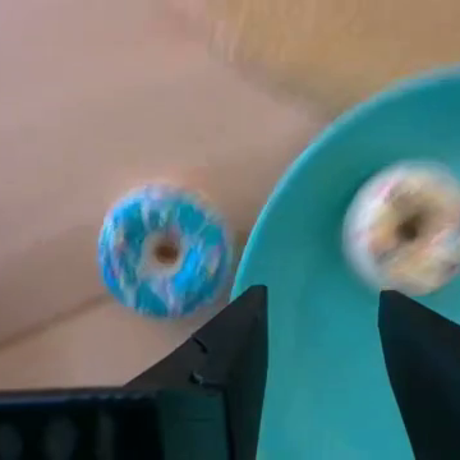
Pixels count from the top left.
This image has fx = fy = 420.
[request] In the picture from the camera on the wrist, what's the up/down difference between the cream donut near (409, 229) and the gripper's direction line, in millimetres? A rough figure will do.
[reply] up 7 millimeters
[request] What's the remaining forward stroke to the cream donut near (409, 229), in millimetres? A rough figure will do.
[reply] 42 millimeters
[request] Distance from the end of the fingers to the blue donut near (162, 249), please. [millimetres] A rough figure will do.
[reply] 73 millimeters
[request] For alignment with the cream donut near (409, 229), would you move the gripper left or right?
[reply] right
